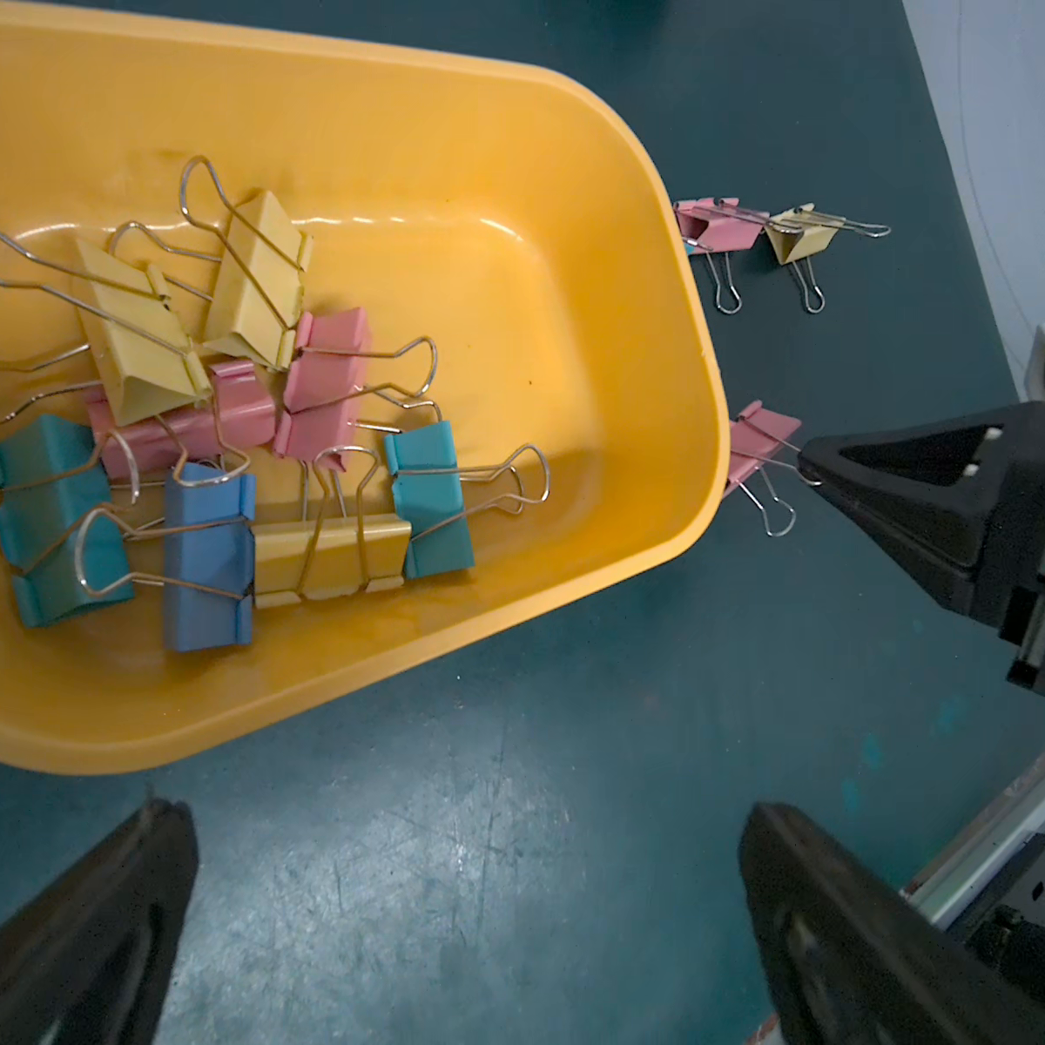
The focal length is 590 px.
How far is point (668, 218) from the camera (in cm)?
21.5
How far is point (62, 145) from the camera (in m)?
0.161
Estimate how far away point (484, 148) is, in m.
0.218
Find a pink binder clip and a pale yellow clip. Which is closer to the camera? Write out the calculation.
Pink binder clip: pixel (748, 433), depth ~ 28.2 cm
Pale yellow clip: pixel (156, 379), depth ~ 16.4 cm
Depths: 16.4 < 28.2
Closer: pale yellow clip
